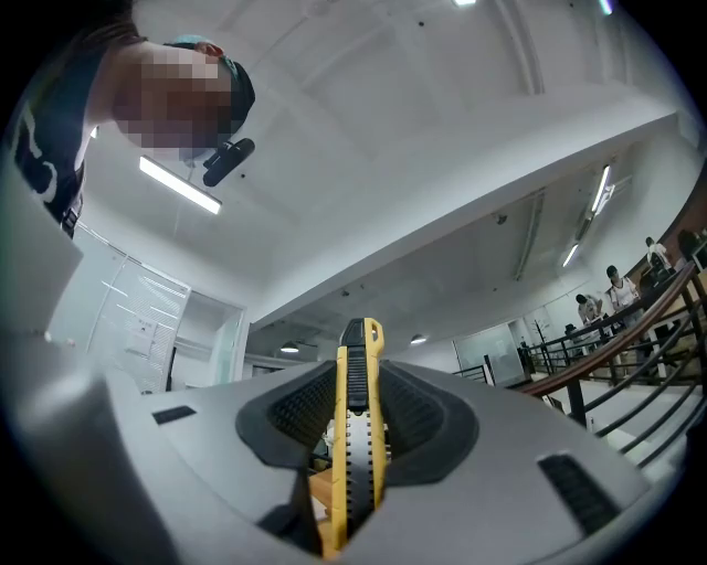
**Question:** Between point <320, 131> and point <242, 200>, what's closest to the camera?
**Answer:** Point <320, 131> is nearer the lens.

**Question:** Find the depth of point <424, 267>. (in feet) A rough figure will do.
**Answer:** Somewhere near 13 ft.

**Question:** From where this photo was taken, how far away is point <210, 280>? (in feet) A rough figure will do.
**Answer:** It's roughly 8 ft from the lens.

